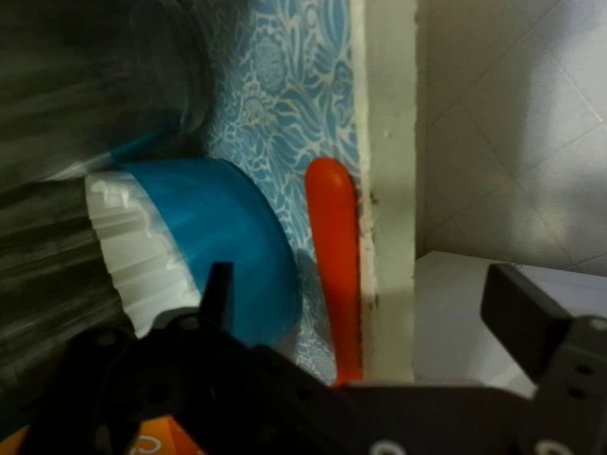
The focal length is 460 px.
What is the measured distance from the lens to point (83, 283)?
330mm

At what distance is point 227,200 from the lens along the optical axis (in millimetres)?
194

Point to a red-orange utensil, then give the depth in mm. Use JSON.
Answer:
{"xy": [336, 265], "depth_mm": 166}

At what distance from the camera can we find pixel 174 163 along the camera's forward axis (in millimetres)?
206

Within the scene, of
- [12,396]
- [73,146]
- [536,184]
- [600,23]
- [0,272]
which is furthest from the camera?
[536,184]

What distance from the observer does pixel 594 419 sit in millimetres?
80

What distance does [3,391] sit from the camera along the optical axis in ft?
1.121

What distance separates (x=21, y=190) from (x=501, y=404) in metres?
0.188

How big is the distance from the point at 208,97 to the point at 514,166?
0.414 m

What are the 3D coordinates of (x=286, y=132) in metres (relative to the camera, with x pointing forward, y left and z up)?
(0.170, 0.006, 0.035)

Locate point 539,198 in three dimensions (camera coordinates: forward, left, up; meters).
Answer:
(0.511, -0.247, 0.031)

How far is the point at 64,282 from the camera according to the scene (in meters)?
0.324

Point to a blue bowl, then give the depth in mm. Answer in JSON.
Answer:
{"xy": [234, 209], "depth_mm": 193}

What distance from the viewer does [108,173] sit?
19.7cm

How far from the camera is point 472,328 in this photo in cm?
43.9

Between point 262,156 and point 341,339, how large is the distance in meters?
0.081

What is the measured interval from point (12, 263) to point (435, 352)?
1.132ft

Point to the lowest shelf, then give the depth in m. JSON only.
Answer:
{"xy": [391, 189], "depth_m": 0.151}

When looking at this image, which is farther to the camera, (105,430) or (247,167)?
(247,167)

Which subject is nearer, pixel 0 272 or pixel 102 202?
pixel 102 202
